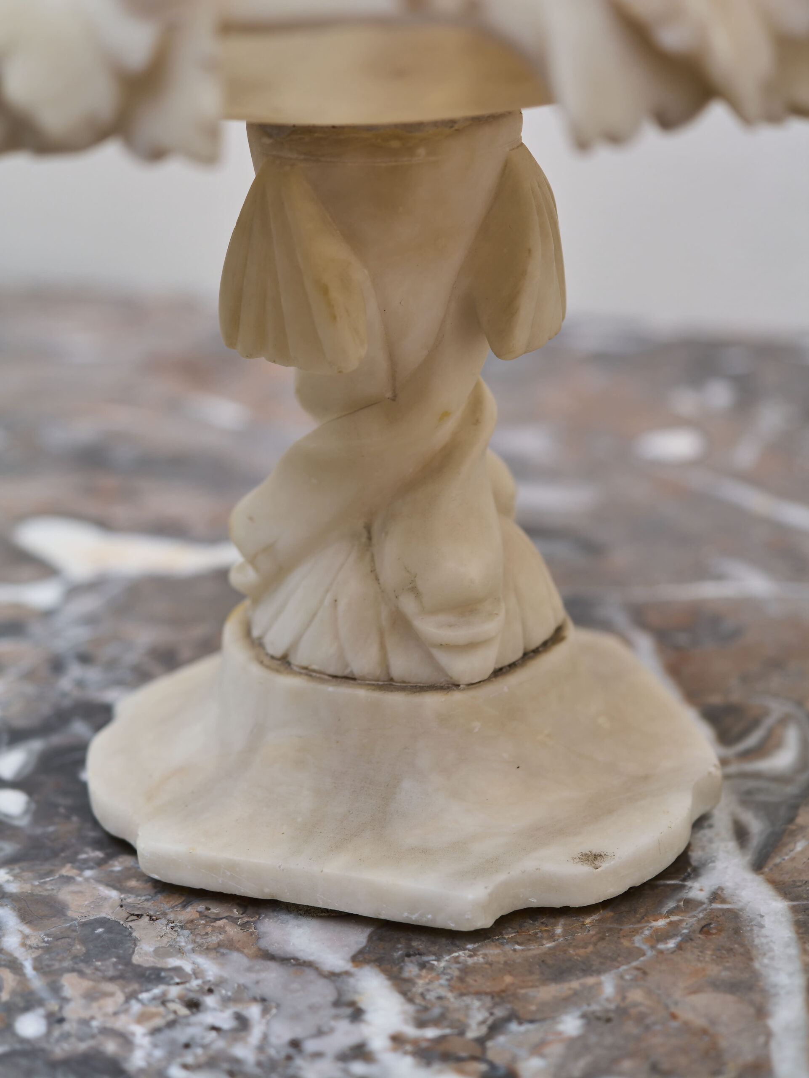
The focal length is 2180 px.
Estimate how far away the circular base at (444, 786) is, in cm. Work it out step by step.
Edge pixels: (87, 751), (718, 790)
Real size ≈ 15.8 cm
Apparent size = √((718 - 87)² + (790 - 751)²) = 632 px
Distance = focal length · real size / apparent size = 2180 · 15.8 / 632 = 54.5 cm
